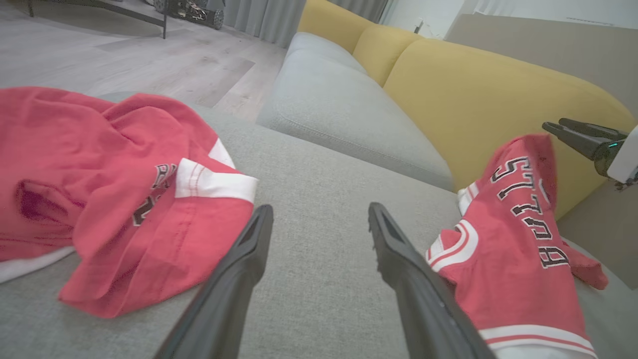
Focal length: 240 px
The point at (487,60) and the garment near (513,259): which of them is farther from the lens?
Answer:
point at (487,60)
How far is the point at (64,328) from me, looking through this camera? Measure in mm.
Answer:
121
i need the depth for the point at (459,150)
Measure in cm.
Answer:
76.1
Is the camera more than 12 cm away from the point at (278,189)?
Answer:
yes
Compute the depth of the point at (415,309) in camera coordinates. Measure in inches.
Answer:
2.6
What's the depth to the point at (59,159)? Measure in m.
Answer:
0.170
